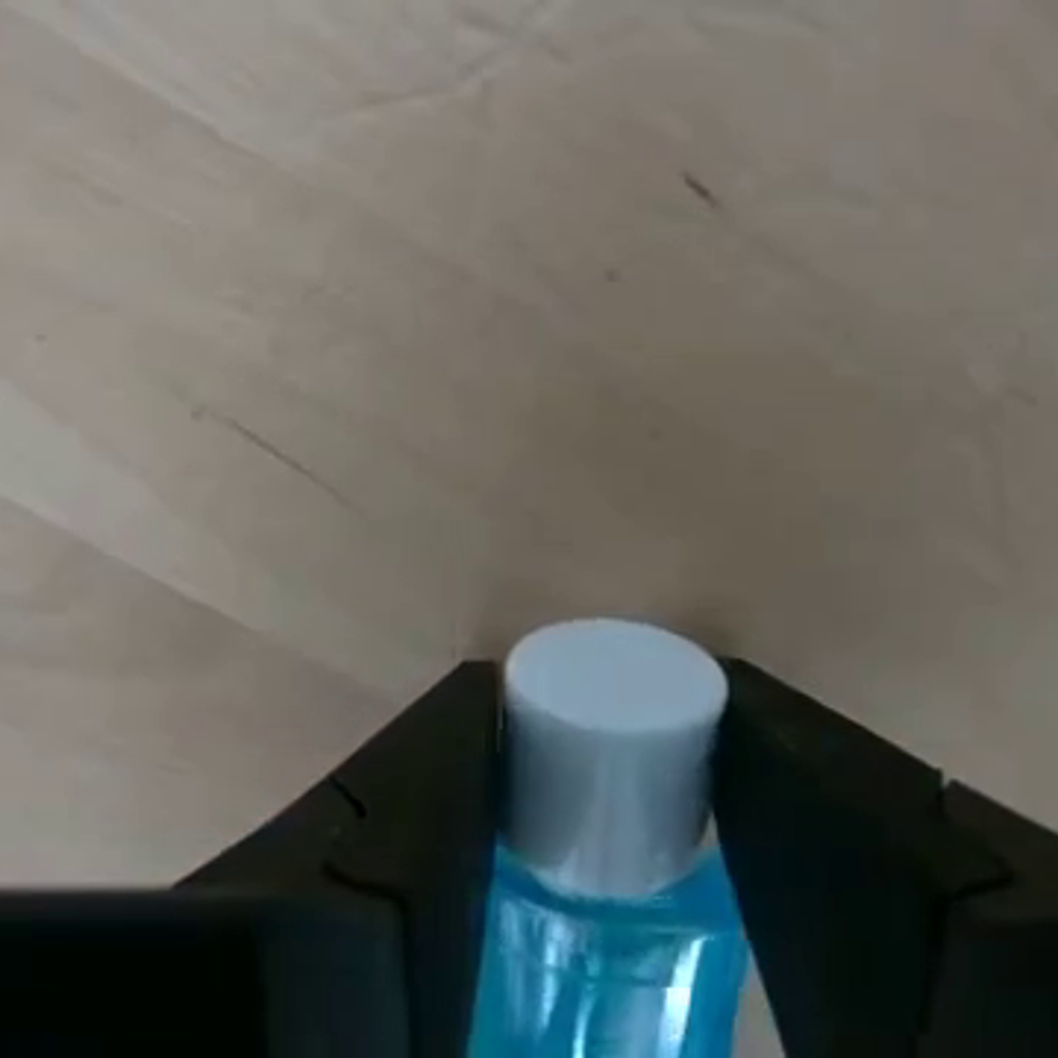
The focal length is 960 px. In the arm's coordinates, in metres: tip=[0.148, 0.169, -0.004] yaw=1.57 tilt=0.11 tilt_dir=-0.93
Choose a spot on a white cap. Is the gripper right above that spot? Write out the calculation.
White cap: pixel (612, 715)
Where the gripper would land: (598, 696)
Gap right in the picture ≈ 0.001 m
Gap up in the picture ≈ 0.011 m
Picture right, in the arm's axes = (cos(yaw), sin(yaw)) = (cos(1.57), sin(1.57)) = (0.001, 1.000)
Picture up, in the arm's axes = (-sin(yaw), cos(yaw)) = (-1.000, 0.001)
Move = gap right × picture right + gap up × picture up = 0.001 × (0.001, 1.000) + 0.011 × (-1.000, 0.001) = (-0.011, 0.001) m
Goal = tip + move = (0.148, 0.169) + (-0.011, 0.001) = (0.137, 0.170) m
Distance to move = √((-0.011)² + 0.001²) = 0.011 m
Lined up (within 0.02 m)? 0.011 < 0.02, so yes
